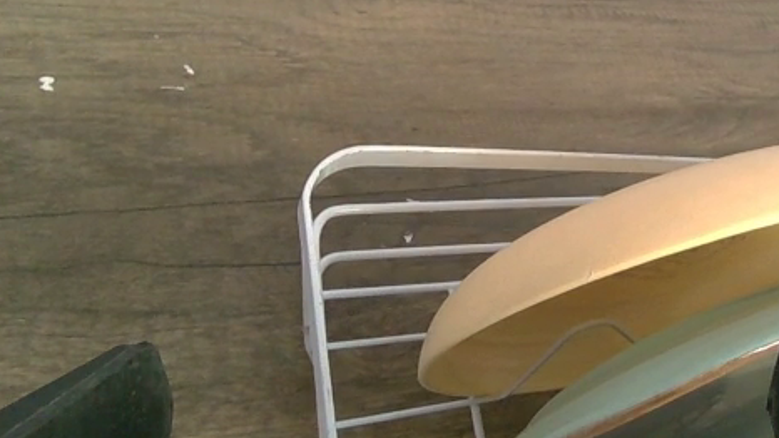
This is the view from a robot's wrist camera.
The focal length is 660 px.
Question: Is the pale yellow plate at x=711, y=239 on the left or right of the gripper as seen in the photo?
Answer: right

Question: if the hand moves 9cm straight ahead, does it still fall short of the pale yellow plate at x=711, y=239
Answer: nope

